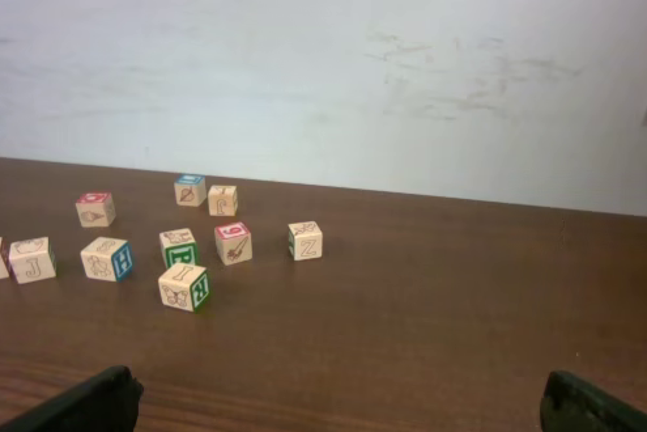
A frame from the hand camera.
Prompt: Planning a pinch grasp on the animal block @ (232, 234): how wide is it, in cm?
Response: 3.3cm

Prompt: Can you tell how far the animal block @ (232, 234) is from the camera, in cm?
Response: 43.2cm

